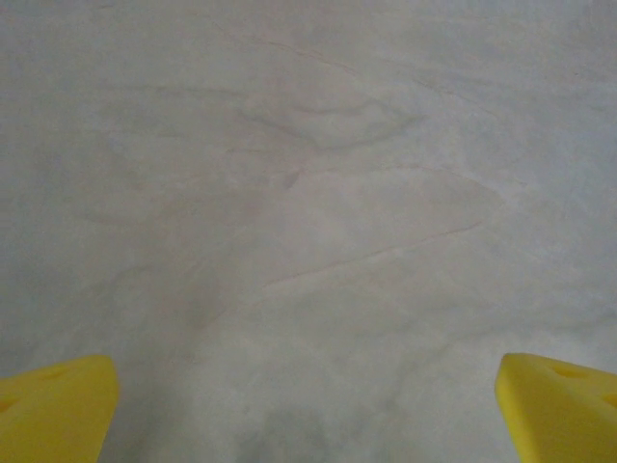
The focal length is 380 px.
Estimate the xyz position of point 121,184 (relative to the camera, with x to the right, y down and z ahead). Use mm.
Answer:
(-83, -22, 172)

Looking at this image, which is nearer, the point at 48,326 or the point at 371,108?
the point at 48,326

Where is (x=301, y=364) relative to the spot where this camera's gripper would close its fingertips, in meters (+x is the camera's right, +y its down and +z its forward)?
(-0.001, 0.013, 0.045)

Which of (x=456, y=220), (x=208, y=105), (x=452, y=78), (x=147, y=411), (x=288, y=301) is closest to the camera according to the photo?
(x=147, y=411)

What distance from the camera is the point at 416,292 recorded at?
15.5 cm

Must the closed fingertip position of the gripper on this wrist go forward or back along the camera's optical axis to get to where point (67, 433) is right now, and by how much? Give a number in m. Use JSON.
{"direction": "back", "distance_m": 0.018}

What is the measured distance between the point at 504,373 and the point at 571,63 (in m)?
0.235

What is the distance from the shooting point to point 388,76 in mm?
219

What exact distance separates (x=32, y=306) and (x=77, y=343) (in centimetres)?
2.5

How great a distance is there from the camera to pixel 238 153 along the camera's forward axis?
18.5 cm

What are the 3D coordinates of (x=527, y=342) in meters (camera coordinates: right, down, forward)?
(0.088, 0.043, 0.147)

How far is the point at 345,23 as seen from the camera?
243 millimetres

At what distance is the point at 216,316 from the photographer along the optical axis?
145mm

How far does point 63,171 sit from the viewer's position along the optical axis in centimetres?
17.4

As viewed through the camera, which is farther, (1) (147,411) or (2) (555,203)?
(2) (555,203)

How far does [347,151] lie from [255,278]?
8.0cm

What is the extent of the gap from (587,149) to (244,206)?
0.184 metres

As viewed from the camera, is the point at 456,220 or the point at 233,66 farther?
the point at 233,66

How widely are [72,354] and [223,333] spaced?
0.054 meters

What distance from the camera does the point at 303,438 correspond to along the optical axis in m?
0.127

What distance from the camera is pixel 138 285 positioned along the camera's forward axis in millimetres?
149

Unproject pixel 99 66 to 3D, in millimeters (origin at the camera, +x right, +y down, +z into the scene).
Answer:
(-114, -94, 211)

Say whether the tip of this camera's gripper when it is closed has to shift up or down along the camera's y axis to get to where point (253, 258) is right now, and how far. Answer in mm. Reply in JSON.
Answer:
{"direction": "up", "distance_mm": 25}

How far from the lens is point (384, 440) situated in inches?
5.02

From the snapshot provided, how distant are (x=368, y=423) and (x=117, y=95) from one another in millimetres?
197

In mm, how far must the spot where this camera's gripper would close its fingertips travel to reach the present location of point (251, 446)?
51

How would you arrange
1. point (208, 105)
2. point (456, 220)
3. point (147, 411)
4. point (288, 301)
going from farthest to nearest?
point (208, 105), point (456, 220), point (288, 301), point (147, 411)
